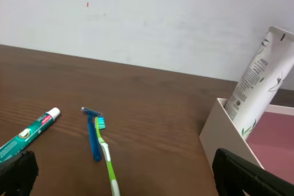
Q: Tell me the gap between the fingertips and the toothpaste tube near (22, 140).
A: The gap from the gripper tips to the toothpaste tube near (22, 140) is around 9.8 in.
Q: Is it the blue razor near (91, 133) or the green toothbrush near (108, 162) that's closer to the gripper fingers?
A: For the blue razor near (91, 133) versus the green toothbrush near (108, 162), the item nearer the tool tip is the green toothbrush.
